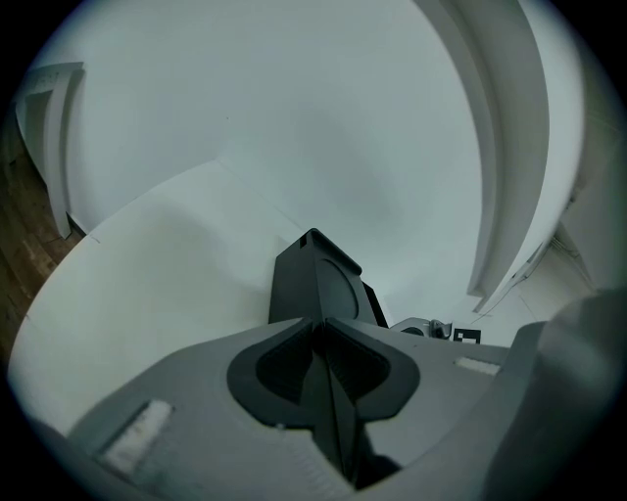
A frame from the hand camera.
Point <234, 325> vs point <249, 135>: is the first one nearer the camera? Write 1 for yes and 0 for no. 1
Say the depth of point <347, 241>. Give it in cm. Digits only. 39.1
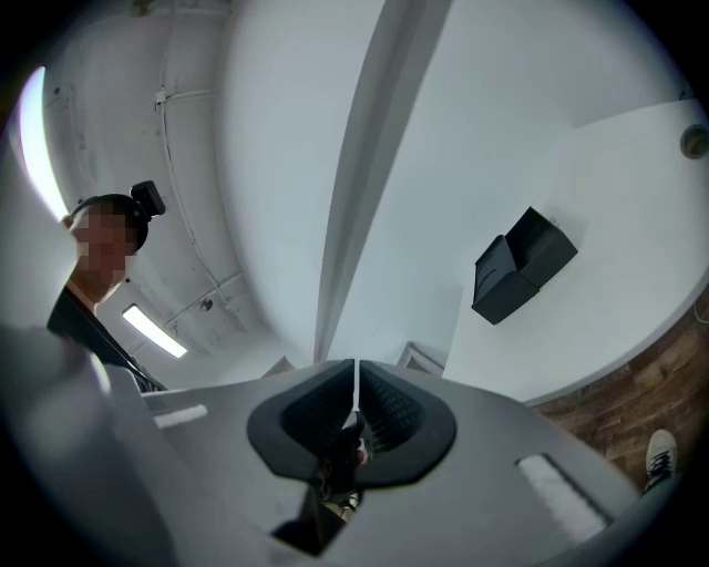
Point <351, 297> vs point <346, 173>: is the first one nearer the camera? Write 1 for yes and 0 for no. 0
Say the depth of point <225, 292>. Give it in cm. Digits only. 218.6
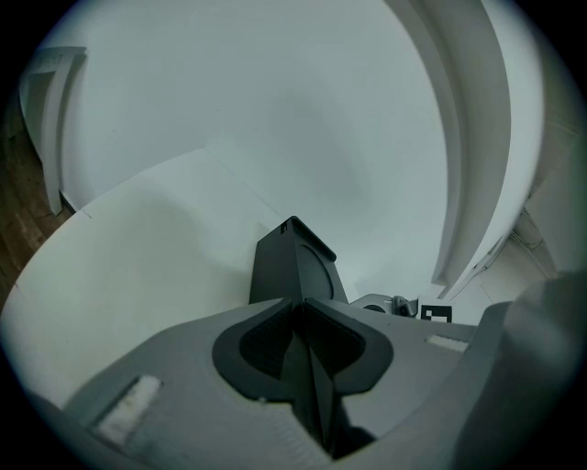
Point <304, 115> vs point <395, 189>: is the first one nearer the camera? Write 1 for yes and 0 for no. 1
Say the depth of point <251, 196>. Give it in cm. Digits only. 29.9
